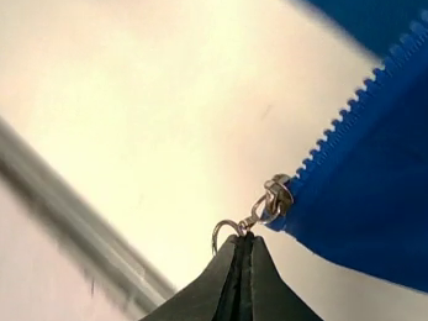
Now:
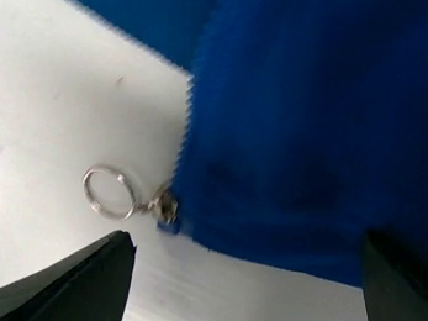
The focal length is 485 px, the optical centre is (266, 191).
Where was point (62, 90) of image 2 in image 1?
[234, 100]
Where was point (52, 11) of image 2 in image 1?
[246, 54]
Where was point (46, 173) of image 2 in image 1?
[201, 148]
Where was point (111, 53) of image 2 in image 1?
[272, 86]
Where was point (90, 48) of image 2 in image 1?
[261, 80]
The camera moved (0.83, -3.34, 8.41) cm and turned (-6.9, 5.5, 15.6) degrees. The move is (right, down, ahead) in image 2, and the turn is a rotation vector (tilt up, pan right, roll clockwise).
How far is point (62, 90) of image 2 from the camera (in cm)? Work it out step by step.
In image 1: (234, 100)
Lens distortion: small
Corrected for the turn = (234, 100) rotated by (6.9, -5.5, -15.6) degrees = (153, 56)
Disparity in x = 153 - 62 = 91 px
Pixels from centre = 153 - 266 = -113 px
Depth = (focal length × move right - pixels from centre × move ahead) / disparity = (485 × 0.83 - (-113) × 8.41) / 91 = (402.55 - (-950.33)) / 91 = 1352.88 / 91 = 14.9 cm
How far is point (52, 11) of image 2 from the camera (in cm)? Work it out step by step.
In image 1: (246, 54)
Lens distortion: small
Corrected for the turn = (246, 54) rotated by (6.9, -5.5, -15.6) degrees = (151, 5)
Disparity in x = 151 - 52 = 99 px
Pixels from centre = 151 - 266 = -115 px
Depth = (focal length × move right - pixels from centre × move ahead) / disparity = (485 × 0.83 - (-115) × 8.41) / 99 = (402.55 - (-967.15)) / 99 = 1369.7 / 99 = 13.8 cm
